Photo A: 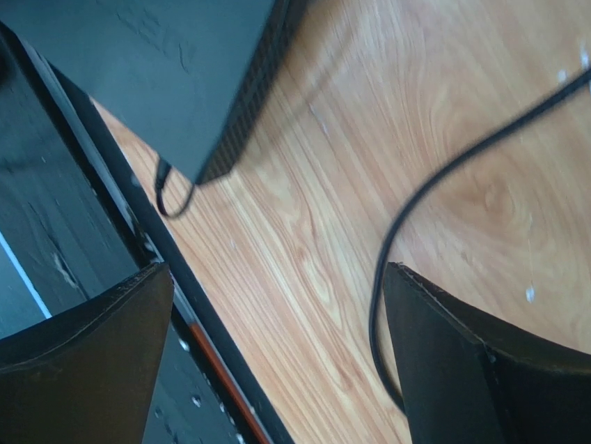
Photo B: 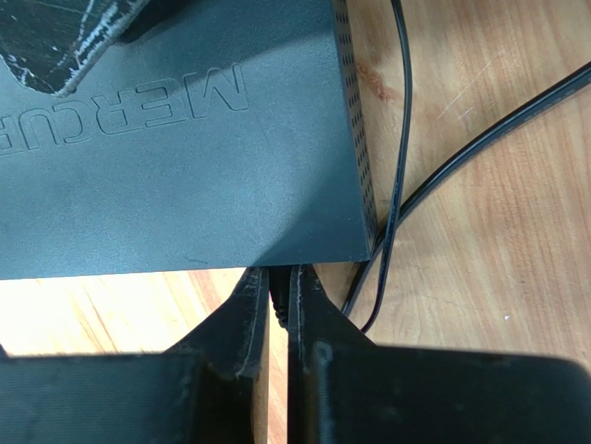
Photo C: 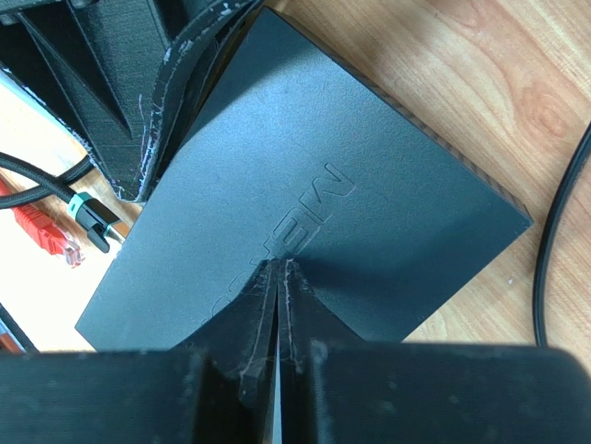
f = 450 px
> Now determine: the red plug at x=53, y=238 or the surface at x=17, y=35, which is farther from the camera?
The red plug at x=53, y=238 is the more distant one.
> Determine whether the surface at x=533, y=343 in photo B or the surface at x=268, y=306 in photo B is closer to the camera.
The surface at x=268, y=306 in photo B, I think.
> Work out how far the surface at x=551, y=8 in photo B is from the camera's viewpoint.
It's about 110 millimeters away.
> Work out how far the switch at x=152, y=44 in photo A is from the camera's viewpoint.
Its depth is about 183 millimeters.
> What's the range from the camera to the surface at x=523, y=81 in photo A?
About 156 millimeters.
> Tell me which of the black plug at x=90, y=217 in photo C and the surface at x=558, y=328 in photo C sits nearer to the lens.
Looks like the surface at x=558, y=328 in photo C.
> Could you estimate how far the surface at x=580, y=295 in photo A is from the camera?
It's 171 millimeters away.
